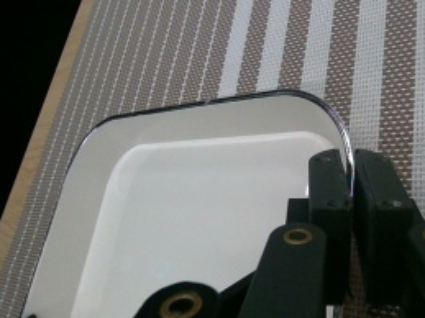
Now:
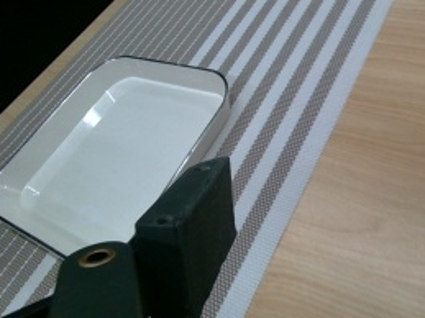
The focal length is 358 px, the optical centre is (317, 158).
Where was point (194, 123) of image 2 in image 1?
[283, 207]
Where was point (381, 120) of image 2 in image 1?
out of view
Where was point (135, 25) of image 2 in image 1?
[109, 56]
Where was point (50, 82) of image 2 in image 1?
[30, 189]
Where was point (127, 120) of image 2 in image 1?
[157, 230]
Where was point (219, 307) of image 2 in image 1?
out of view
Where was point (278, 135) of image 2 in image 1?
out of view
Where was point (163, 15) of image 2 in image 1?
[142, 24]
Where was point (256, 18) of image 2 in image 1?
out of view
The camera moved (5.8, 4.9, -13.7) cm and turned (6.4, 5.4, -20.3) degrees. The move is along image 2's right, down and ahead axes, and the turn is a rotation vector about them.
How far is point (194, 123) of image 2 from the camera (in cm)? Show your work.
Same point in image 1: (283, 207)
Lens distortion: small
With the camera's turn undone = (283, 207) rotated by (-6.4, -5.4, 20.3) degrees = (225, 227)
Disparity in y = 227 - 123 = 104 px
Pixels from centre = 227 - 158 = 69 px
Depth = (focal length * move down - pixels from centre * move ahead) / disparity = (358 * 4.9 - 69 * (-13.7)) / 104 = (1754.2 - (-945.3)) / 104 = 2699.5 / 104 = 26.0 cm
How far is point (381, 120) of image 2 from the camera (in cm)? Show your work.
Same point in image 1: out of view, so can't triangulate
Depth ≈ 22.0 cm
